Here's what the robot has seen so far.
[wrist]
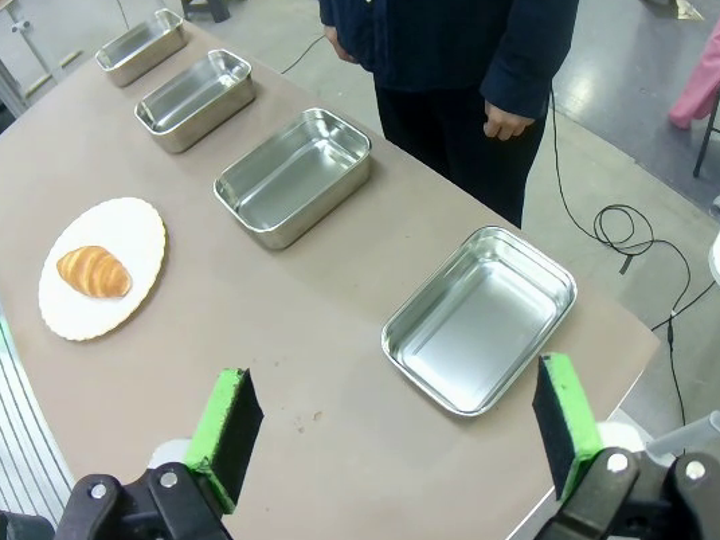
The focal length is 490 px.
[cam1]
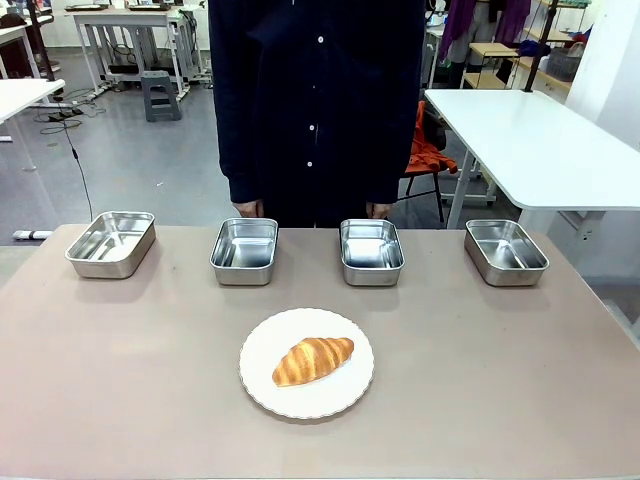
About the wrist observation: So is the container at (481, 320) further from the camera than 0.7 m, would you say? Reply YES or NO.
NO.
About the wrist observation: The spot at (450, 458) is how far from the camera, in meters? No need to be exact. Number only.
0.4
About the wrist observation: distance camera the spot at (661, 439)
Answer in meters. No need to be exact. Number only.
1.0
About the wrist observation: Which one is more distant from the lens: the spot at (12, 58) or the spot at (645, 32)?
spot at (12, 58)
